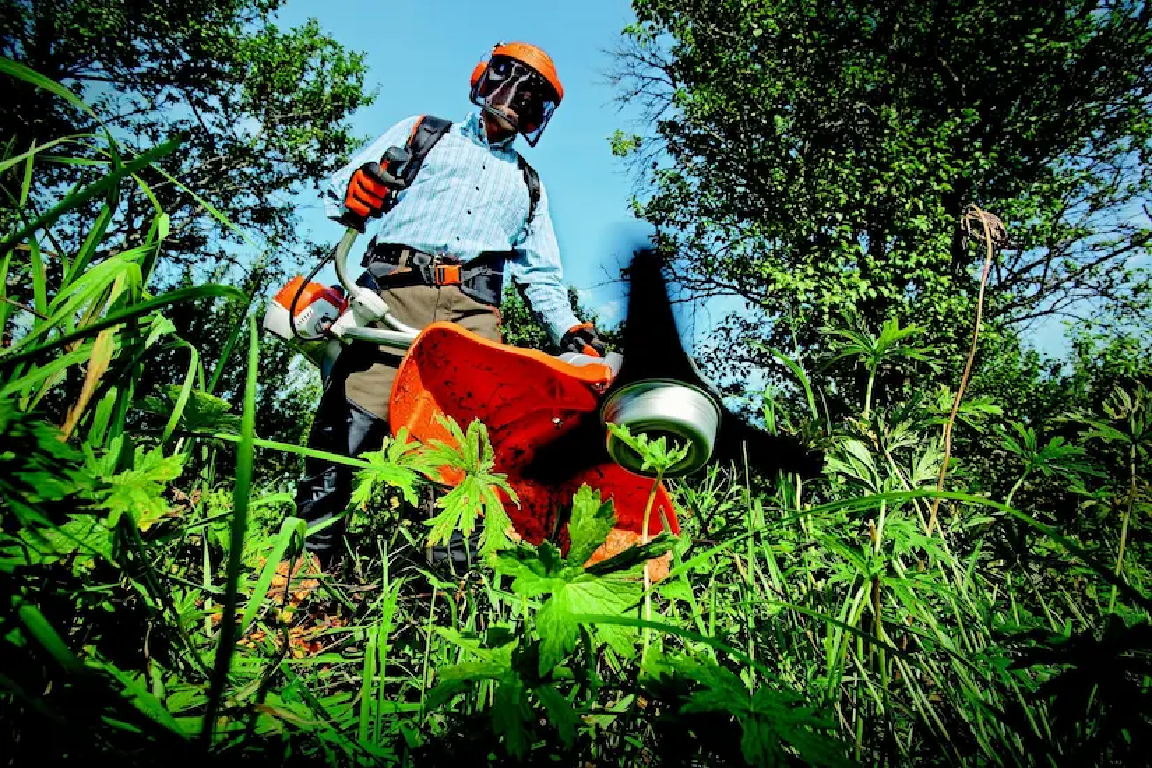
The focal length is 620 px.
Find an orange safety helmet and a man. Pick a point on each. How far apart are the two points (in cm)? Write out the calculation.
Orange safety helmet: at (515, 90), depth ≈ 212.1 cm
Man: at (443, 257), depth ≈ 196.8 cm
Difference in the image plane ≈ 64.2 cm
Depth difference = 212.1 - 196.8 = 15.3 cm
Total distance = √(difference in the image plane² + depth difference²) = √(64.2² + 15.3²) = 66.0 cm
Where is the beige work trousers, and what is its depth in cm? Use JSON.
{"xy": [416, 316], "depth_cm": 187.7}
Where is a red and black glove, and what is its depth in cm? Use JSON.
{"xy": [367, 194], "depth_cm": 163.3}
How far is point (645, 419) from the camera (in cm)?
109.1
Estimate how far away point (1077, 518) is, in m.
1.190
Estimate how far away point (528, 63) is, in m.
2.072
